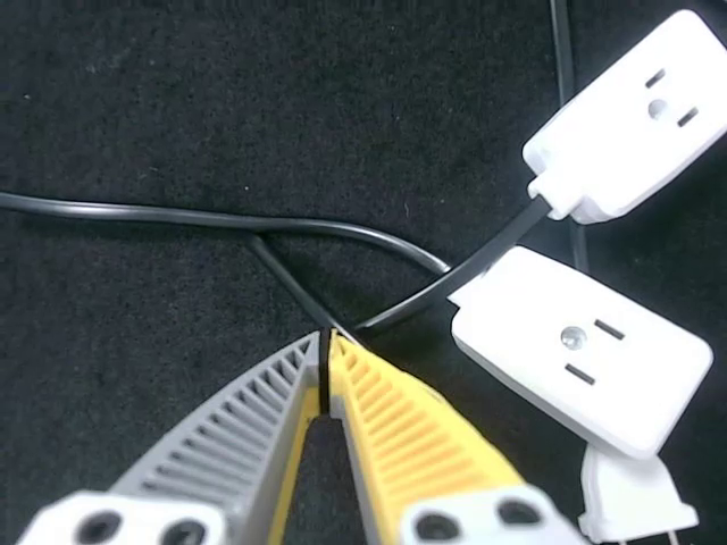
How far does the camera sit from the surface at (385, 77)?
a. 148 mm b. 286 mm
a
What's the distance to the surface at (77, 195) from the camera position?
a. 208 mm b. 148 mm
b
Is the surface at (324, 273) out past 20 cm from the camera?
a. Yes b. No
b
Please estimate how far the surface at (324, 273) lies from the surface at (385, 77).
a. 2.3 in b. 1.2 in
a
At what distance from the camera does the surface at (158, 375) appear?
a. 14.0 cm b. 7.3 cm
a
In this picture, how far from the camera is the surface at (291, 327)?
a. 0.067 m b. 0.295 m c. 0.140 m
c
